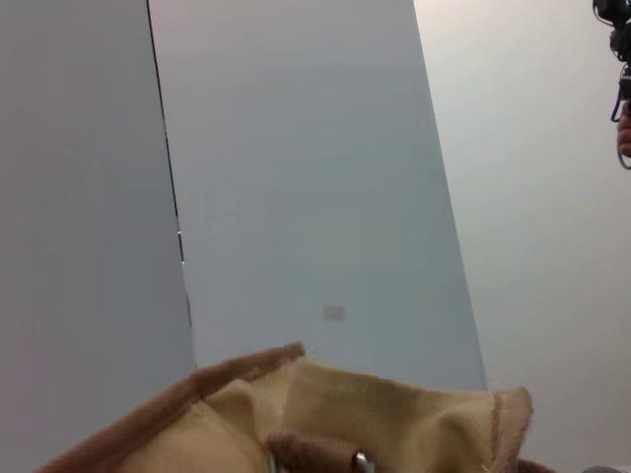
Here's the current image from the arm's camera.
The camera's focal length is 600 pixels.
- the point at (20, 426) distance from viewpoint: 52 cm
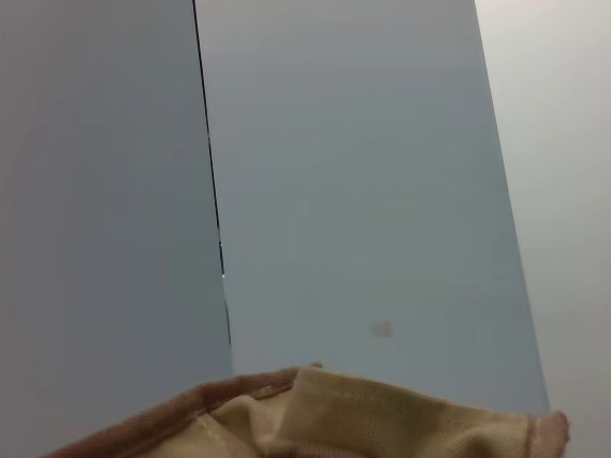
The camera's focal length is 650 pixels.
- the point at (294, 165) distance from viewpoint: 89 cm
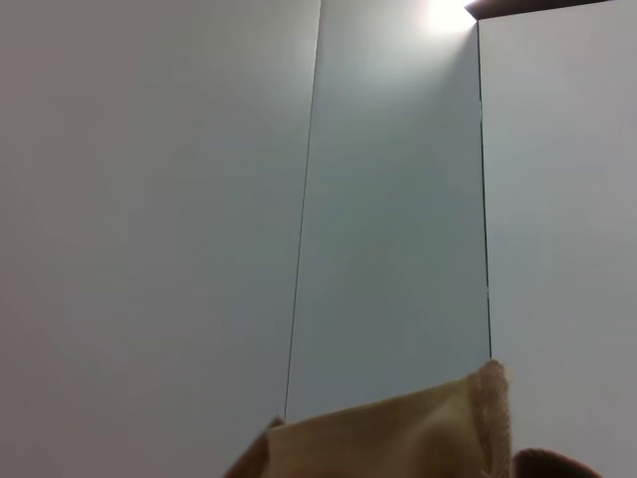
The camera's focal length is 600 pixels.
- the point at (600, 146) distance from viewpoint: 99 cm
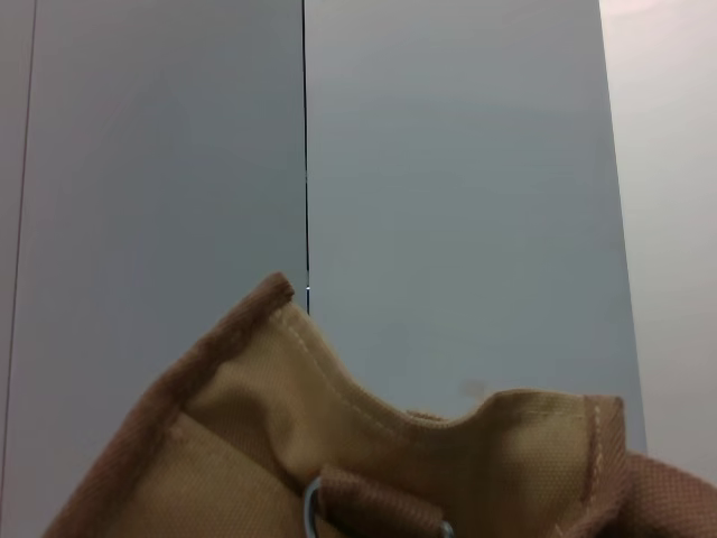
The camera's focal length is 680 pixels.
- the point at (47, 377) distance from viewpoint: 51 cm
